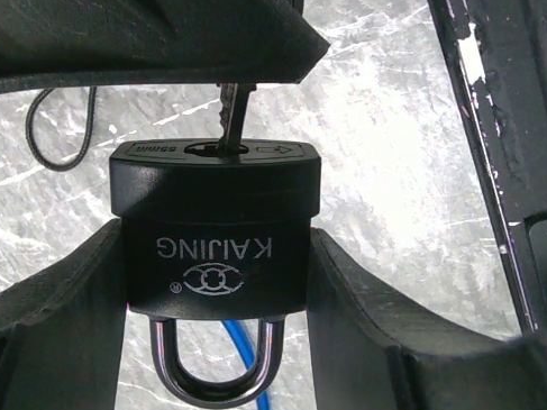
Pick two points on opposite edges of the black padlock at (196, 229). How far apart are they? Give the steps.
Physical span ~ 5.0 cm
Opposite edges: (122, 229), (309, 229)
Span in pixels = 309 - 122 = 187 px
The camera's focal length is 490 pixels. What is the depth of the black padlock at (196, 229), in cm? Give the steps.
Depth = focal length * physical span / span in pixels = 490 * 5.0 / 187 = 13.1 cm
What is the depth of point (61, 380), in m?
0.09
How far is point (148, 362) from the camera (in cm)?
48.1
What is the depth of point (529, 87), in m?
0.31
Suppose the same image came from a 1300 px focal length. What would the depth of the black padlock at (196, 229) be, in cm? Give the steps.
Depth = focal length * physical span / span in pixels = 1300 * 5.0 / 187 = 34.8 cm
